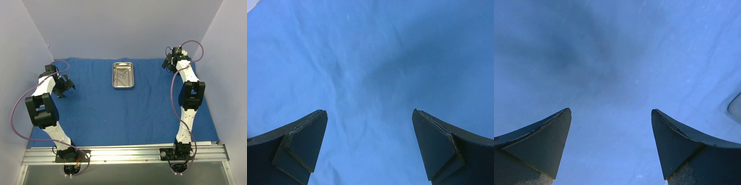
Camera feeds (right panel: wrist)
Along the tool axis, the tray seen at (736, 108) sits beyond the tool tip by 9.8 cm.
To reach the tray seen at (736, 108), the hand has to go right.
